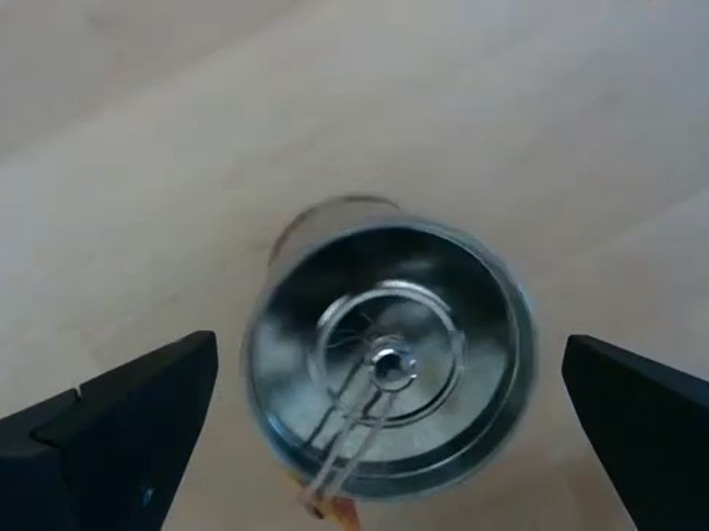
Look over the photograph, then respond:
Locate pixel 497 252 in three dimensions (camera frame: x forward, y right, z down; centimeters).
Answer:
(20.8, 6.1, -0.5)

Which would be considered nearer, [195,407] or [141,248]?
[195,407]

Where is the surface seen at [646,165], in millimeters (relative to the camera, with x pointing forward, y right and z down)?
(207, 126, -43)

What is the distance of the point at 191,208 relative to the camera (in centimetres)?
19.2

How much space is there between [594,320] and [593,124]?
3.41 inches

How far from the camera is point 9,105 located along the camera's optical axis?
0.178 metres

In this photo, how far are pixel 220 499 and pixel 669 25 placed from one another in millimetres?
282

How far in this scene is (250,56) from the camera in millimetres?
184

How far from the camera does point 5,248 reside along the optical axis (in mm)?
188

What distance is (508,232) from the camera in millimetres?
207

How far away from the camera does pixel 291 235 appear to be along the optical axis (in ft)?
0.637

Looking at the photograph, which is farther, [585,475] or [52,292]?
[585,475]

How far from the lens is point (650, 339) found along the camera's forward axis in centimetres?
22.3

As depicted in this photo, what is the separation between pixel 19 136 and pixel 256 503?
7.30 inches

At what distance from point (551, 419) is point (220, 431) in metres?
0.154

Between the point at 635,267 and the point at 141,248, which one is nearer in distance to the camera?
the point at 141,248

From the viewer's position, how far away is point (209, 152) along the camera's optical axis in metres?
0.189

